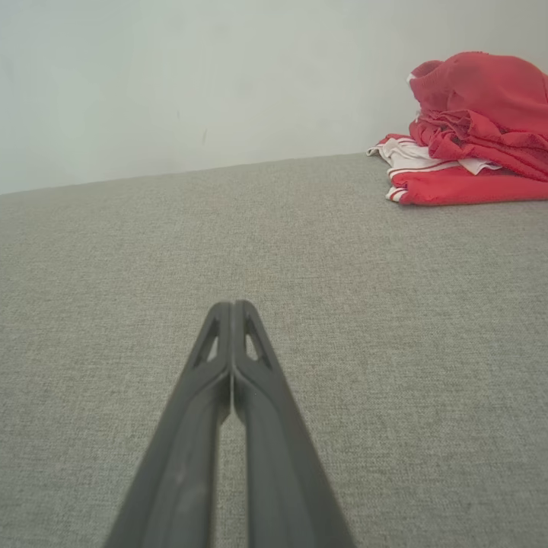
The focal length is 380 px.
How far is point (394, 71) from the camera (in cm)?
52.5
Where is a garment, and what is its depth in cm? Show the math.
Position in the image: (527, 137)
Edge pixels: (531, 63), (532, 200)
Apparent span = sqrt((532 - 531)**2 + (200 - 63)**2) = 137 px
Physical span ~ 10.8 cm
Depth = focal length * physical span / apparent span = 380 * 10.8 / 137 = 30.0 cm
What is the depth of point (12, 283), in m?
0.26
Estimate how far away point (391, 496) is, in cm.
14.0
